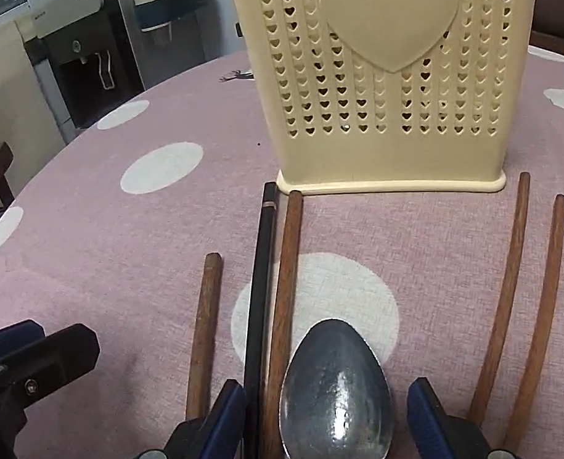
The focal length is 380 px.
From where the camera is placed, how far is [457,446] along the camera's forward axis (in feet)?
0.235

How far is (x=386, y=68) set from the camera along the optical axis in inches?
6.17

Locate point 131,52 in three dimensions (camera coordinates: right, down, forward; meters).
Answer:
(-0.350, -0.414, 0.758)

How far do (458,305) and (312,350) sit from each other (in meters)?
0.067

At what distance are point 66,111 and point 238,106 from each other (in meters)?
0.872

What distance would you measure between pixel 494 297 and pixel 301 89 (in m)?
0.128

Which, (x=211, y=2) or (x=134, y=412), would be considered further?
(x=211, y=2)

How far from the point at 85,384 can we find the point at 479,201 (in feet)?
0.713

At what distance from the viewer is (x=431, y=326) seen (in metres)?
0.135

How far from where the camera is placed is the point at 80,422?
13.2cm

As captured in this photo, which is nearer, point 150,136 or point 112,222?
point 112,222

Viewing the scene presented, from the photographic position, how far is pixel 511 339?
0.121 meters

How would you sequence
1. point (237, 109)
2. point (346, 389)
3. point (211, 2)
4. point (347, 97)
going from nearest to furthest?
point (346, 389) → point (347, 97) → point (237, 109) → point (211, 2)

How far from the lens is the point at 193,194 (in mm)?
240

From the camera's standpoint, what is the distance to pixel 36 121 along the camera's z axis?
2.853ft

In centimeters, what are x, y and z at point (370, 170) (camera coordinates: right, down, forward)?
(4.6, -3.2, 19.8)

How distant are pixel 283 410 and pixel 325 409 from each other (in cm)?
1.5

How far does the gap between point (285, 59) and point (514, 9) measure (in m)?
0.106

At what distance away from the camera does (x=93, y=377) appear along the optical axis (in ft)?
0.486

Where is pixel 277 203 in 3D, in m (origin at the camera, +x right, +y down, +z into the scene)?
(-0.003, -0.015, 0.210)

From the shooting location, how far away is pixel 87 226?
0.245 metres

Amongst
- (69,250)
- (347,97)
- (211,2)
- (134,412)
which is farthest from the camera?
(211,2)

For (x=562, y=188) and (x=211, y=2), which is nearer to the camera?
(x=562, y=188)
